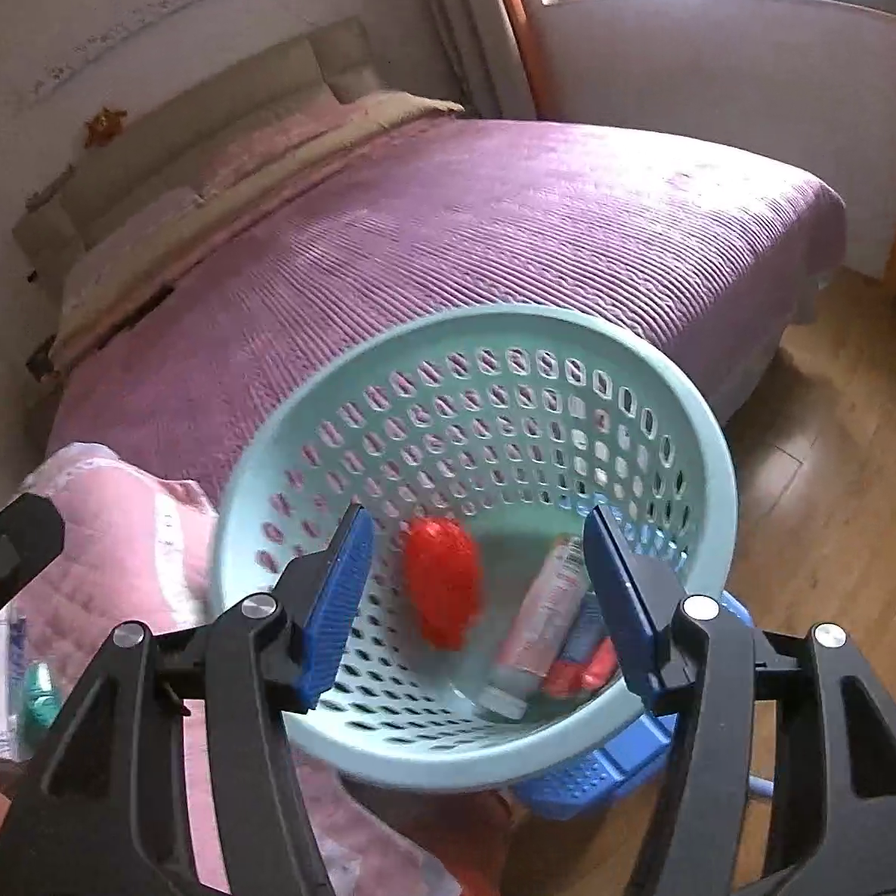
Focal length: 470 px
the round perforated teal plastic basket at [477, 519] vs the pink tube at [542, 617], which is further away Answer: the round perforated teal plastic basket
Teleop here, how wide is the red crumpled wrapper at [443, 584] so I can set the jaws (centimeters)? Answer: 6.0 centimeters
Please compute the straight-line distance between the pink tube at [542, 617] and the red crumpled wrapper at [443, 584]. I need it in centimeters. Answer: 8.7 centimeters
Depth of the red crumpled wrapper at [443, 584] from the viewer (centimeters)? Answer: 33.1 centimeters
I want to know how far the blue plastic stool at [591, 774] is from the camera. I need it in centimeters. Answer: 28.6 centimeters
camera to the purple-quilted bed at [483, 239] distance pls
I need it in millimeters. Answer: 730 millimeters
